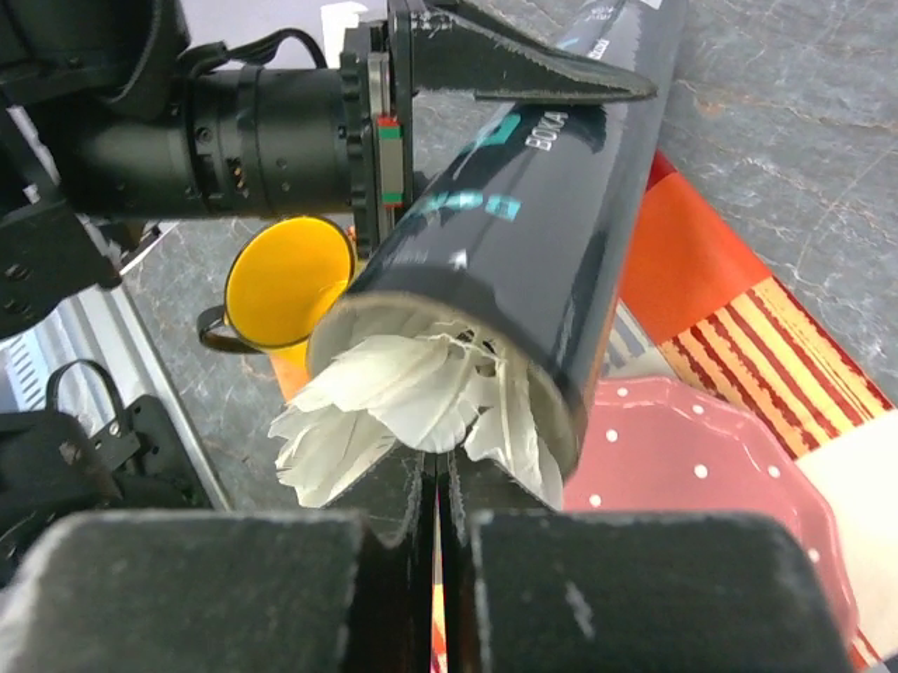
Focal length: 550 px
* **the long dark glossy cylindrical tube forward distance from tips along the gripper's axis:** 0.020 m
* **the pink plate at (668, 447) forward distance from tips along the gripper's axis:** 0.070 m
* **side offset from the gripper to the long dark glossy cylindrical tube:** 0.018 m right
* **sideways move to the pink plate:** 0.127 m right
